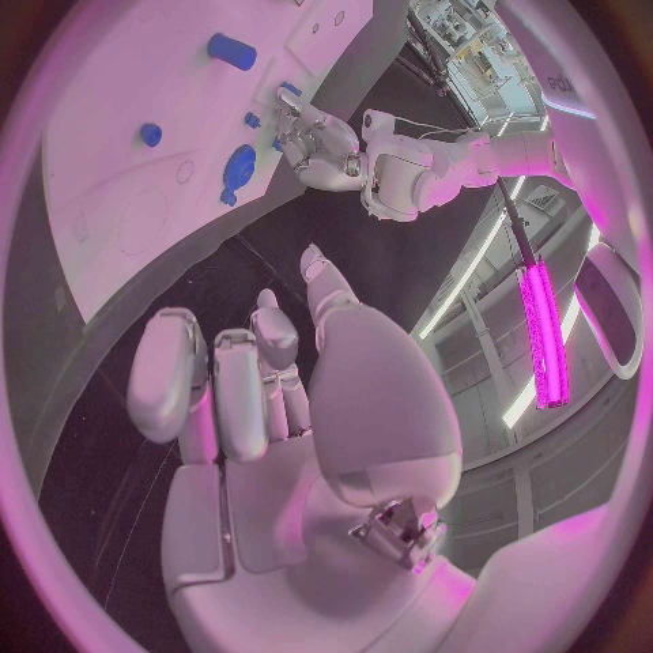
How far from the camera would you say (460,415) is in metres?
1.952

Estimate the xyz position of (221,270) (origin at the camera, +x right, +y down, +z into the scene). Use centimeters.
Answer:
(-42.0, -19.3, 69.8)

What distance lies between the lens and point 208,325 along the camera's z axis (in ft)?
2.152

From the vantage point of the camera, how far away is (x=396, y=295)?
1177 millimetres

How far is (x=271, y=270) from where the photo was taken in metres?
0.858

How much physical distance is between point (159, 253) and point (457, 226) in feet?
5.141

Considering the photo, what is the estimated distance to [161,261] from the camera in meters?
0.189

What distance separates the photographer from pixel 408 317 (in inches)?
49.08

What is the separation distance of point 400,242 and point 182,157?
1166 mm

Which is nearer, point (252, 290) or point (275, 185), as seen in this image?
point (275, 185)

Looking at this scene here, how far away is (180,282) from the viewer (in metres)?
0.563

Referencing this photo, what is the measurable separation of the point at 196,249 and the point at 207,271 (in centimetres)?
46.5

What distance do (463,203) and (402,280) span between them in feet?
2.289

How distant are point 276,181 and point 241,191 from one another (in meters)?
0.159

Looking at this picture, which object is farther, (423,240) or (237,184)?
(423,240)

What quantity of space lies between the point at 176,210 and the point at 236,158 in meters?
0.098

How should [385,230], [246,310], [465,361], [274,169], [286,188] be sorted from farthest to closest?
[465,361], [385,230], [246,310], [286,188], [274,169]

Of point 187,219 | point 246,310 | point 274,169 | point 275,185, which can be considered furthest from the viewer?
point 246,310

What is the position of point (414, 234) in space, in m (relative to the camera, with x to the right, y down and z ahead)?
(0.606, -0.475, 1.033)

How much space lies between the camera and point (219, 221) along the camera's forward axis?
28.4 centimetres

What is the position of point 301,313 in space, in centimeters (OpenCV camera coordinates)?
(-9.1, -5.2, 89.6)

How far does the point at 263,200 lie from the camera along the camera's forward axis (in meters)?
0.408

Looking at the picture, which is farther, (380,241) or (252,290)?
(380,241)
